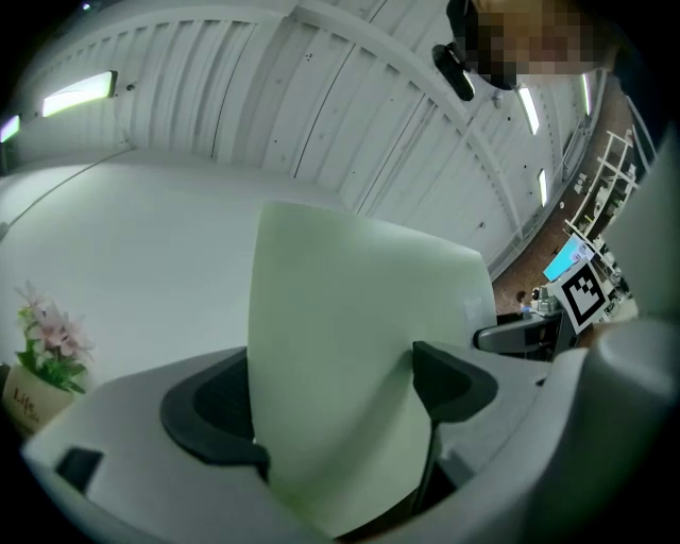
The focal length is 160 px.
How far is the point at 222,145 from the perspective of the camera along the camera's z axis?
0.822 m

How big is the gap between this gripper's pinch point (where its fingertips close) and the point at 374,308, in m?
0.030

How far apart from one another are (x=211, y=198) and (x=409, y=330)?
90.2cm

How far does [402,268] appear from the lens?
0.132 metres

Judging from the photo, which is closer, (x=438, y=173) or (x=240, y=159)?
(x=240, y=159)

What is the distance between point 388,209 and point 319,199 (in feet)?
3.654

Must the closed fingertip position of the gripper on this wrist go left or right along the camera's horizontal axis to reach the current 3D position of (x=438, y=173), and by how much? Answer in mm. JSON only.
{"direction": "right", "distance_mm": 1238}

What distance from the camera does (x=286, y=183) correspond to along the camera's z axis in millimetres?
1143

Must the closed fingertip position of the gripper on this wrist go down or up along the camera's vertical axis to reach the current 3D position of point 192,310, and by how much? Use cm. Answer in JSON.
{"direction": "down", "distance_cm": 4.2}

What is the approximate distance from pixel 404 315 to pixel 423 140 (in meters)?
2.092

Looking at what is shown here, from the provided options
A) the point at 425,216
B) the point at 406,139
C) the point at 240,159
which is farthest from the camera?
the point at 425,216

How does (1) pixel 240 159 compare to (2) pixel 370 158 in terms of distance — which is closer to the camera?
(1) pixel 240 159

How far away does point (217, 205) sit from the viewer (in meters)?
0.582

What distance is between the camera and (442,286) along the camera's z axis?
0.141 m

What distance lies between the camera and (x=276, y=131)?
103.9cm

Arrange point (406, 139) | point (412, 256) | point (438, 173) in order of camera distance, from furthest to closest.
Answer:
point (438, 173) > point (406, 139) > point (412, 256)

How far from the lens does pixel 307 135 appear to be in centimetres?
113.7

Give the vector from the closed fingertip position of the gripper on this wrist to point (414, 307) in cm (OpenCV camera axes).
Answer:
(5.4, -2.1, 1.5)

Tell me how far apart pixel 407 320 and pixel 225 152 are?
146.5 centimetres

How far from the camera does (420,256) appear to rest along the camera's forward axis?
142 millimetres

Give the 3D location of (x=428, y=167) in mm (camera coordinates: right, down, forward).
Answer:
(1068, -1231, 1598)

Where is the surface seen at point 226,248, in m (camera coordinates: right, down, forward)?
(-0.368, -0.069, 0.457)

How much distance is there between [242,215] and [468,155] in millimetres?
2629

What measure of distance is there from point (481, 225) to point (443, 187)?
1696 mm

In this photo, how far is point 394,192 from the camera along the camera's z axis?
1.777 meters

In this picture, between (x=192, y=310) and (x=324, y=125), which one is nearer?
(x=192, y=310)

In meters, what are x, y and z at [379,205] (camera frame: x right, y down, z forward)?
(0.491, -0.786, 1.869)
